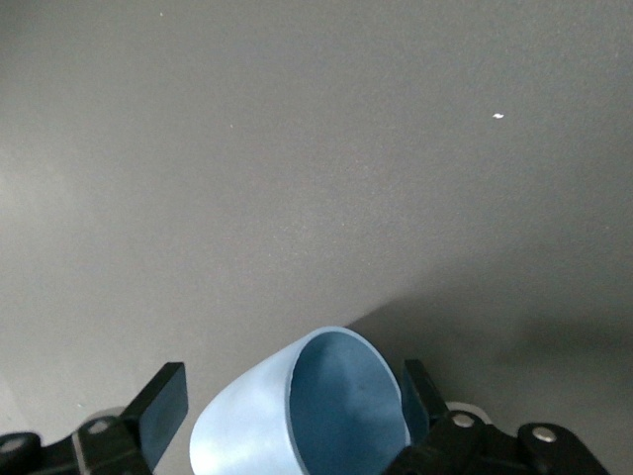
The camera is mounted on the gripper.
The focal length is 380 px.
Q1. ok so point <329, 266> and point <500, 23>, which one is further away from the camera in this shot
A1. That would be point <329, 266>.

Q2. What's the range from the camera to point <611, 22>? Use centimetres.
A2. That's 13.3 centimeters.

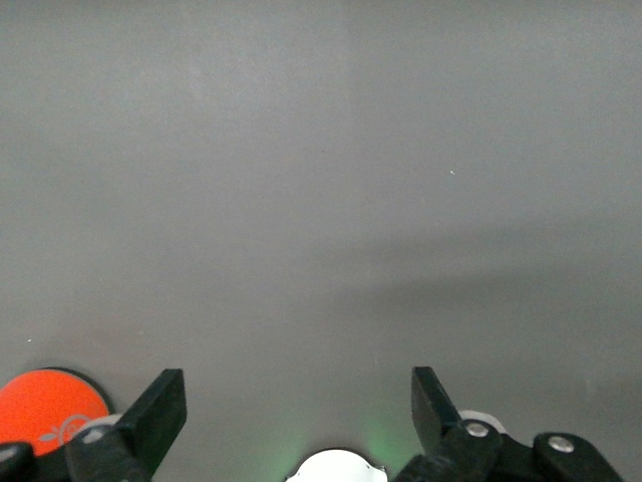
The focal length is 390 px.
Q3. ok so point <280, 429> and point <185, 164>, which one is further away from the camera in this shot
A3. That would be point <280, 429>.

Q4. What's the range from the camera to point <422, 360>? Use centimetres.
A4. That's 65.3 centimeters.

